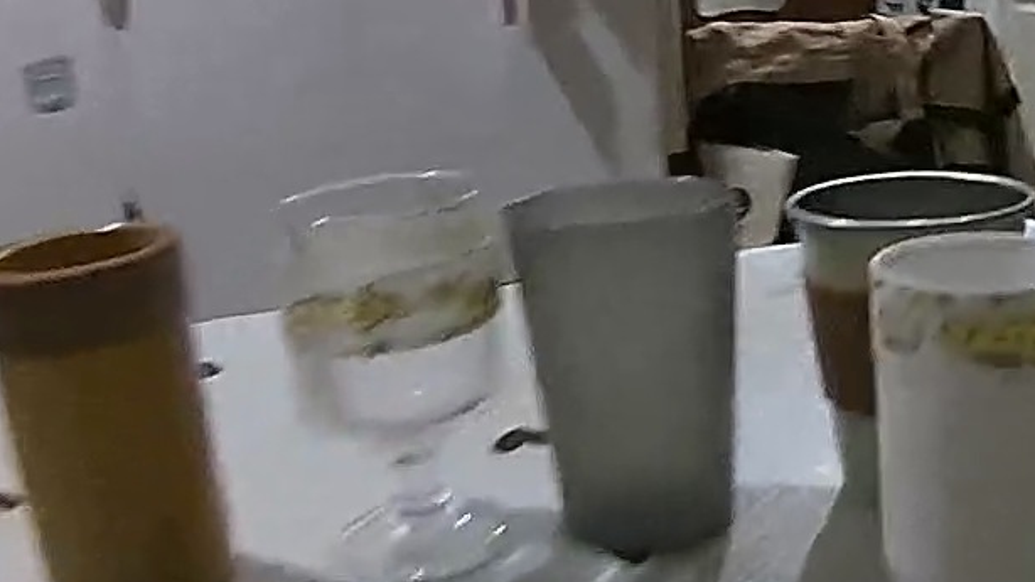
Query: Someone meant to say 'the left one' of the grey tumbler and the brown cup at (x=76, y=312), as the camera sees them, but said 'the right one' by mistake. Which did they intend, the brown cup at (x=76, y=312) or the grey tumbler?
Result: the brown cup
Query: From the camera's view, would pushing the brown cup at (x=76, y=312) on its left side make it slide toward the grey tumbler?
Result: yes
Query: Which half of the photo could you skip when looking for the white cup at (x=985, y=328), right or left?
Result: left
